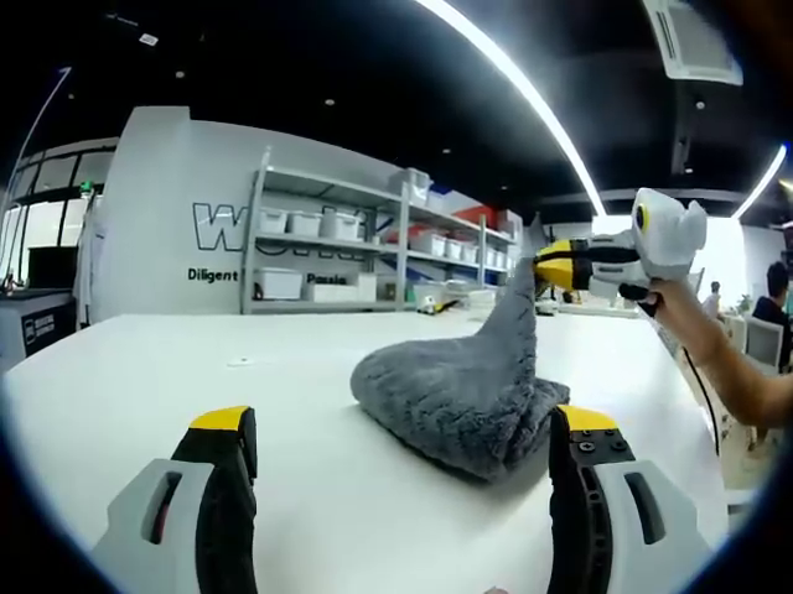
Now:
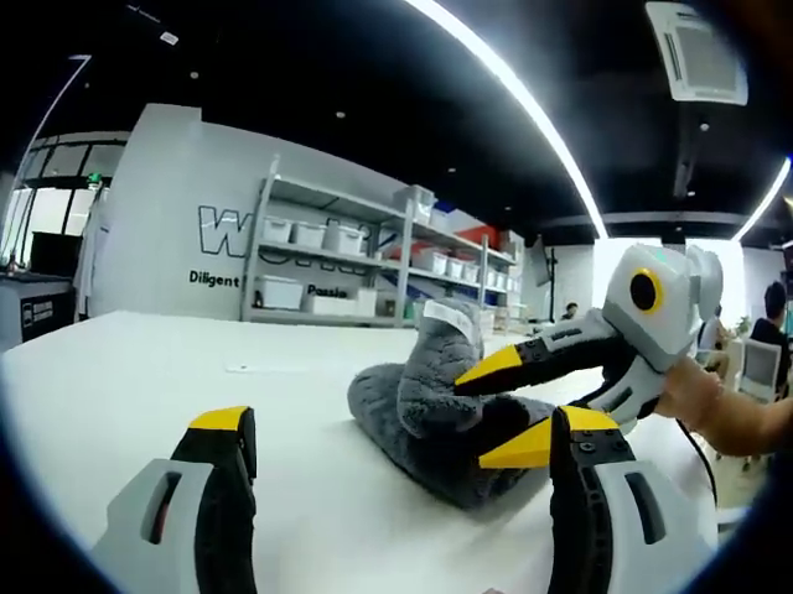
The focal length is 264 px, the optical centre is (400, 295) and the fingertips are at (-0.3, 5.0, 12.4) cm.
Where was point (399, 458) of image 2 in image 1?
[407, 438]
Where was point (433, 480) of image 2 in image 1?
[443, 458]
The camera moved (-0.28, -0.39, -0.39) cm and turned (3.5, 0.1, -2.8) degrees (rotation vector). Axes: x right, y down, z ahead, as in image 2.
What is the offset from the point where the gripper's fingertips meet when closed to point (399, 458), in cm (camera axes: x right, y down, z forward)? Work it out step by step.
In image 1: (407, 438)
Lens distortion: too large to triangulate
Depth by eye ~ 17.8 cm
Right of the camera ~ -0.1 cm
Down from the camera ~ 12.8 cm
From the fingertips = (right, down, depth) - fingertips = (-0.1, 12.8, 17.8) - (-0.3, 5.0, 12.4) = (0.2, 7.8, 5.4) cm
If I closed now, would that point be between the fingertips? no
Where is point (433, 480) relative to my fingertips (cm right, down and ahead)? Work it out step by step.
In image 1: (443, 458)
Lens distortion: too large to triangulate
Depth by eye ~ 14.8 cm
Right of the camera ~ 2.2 cm
Down from the camera ~ 12.8 cm
From the fingertips = (right, down, depth) - fingertips = (2.2, 12.8, 14.8) - (-0.3, 5.0, 12.4) = (2.5, 7.8, 2.4) cm
If I closed now, would that point be between the fingertips? no
